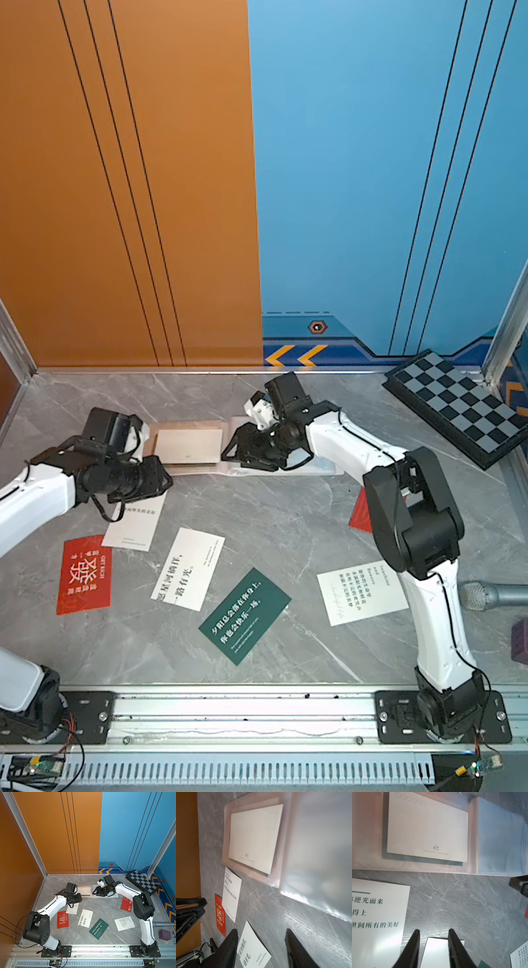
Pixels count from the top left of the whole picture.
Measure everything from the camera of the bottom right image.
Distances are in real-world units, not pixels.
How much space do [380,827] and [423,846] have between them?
72 millimetres

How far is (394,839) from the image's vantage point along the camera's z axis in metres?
0.140

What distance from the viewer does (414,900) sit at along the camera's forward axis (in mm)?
177

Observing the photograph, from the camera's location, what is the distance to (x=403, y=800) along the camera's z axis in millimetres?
145

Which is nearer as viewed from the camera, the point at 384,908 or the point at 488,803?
the point at 384,908

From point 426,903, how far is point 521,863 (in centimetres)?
29.4

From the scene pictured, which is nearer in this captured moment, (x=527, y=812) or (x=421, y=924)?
(x=421, y=924)

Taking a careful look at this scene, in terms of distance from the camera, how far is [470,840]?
20.5 centimetres

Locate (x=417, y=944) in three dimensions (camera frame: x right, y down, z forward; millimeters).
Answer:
(-18, 47, 77)

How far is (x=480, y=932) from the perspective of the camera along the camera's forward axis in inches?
9.89

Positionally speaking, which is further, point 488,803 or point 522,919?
point 522,919

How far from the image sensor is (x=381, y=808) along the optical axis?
0.147 m

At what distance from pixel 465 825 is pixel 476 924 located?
8.28 inches

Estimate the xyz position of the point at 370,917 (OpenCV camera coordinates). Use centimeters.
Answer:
(-10.6, 5.4, 14.6)

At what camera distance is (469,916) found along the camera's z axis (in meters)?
0.234

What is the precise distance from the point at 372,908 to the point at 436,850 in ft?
0.435

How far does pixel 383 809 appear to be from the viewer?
0.486 feet

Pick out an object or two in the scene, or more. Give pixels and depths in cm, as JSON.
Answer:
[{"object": "white card", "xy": [369, 921], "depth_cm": 14.6}, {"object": "open album", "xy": [358, 837], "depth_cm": 13.6}]
